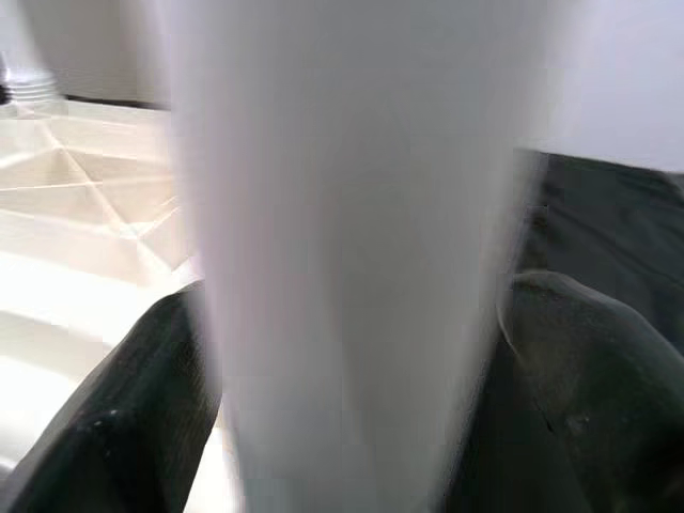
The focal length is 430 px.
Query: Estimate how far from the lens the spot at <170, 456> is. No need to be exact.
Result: Somewhere near 6 centimetres.
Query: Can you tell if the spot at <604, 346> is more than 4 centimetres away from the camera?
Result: yes
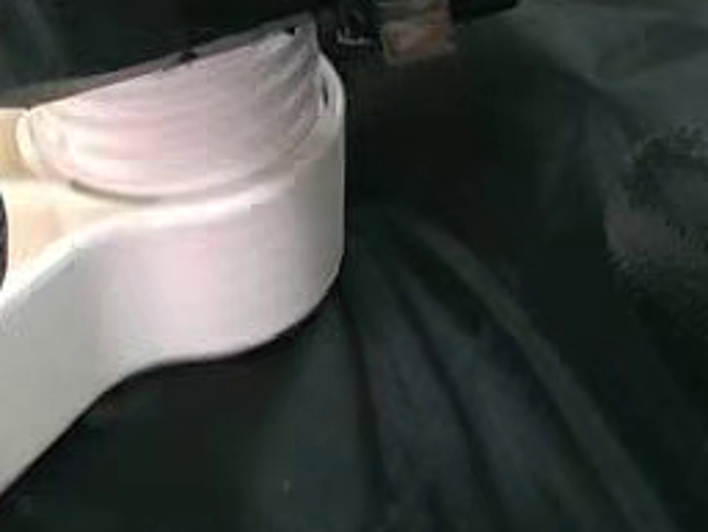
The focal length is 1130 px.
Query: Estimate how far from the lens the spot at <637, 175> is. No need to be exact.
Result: Somewhere near 10 centimetres.
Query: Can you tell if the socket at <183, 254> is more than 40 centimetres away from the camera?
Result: no
